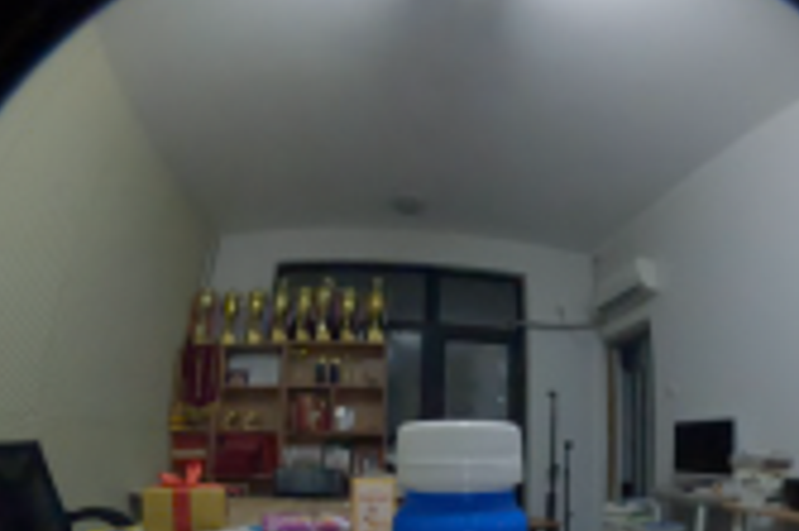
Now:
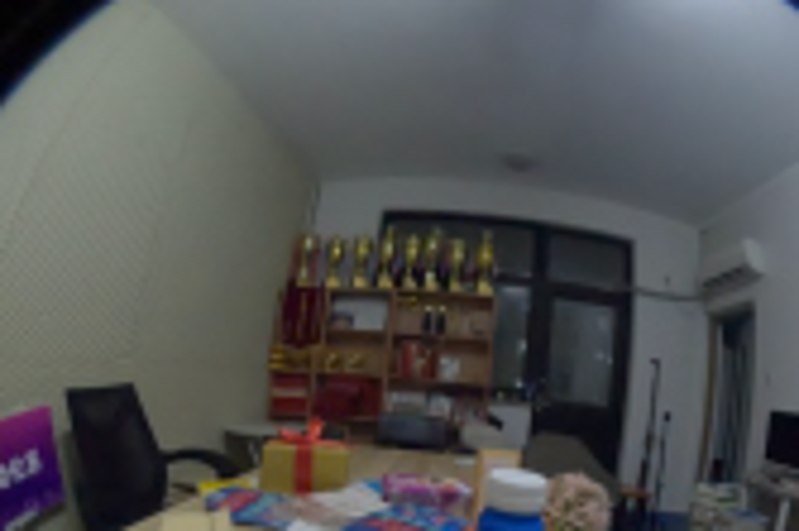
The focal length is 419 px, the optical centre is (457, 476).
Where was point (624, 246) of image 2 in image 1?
[514, 282]
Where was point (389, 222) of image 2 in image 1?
[283, 275]
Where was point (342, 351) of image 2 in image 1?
[239, 408]
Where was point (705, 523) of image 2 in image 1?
out of view
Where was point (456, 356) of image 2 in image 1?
[351, 406]
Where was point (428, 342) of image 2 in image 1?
[322, 393]
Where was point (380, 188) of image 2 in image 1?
[274, 241]
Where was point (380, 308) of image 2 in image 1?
[274, 362]
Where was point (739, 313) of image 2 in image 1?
[635, 334]
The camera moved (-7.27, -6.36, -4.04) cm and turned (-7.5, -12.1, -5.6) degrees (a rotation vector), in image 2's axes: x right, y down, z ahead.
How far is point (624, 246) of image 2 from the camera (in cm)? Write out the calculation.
In image 1: (514, 282)
Lens distortion: too large to triangulate
Depth by eye ≈ 326.7 cm
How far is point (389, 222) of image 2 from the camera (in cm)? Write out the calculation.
In image 1: (283, 275)
Lens distortion: too large to triangulate
Depth by eye ≈ 325.4 cm
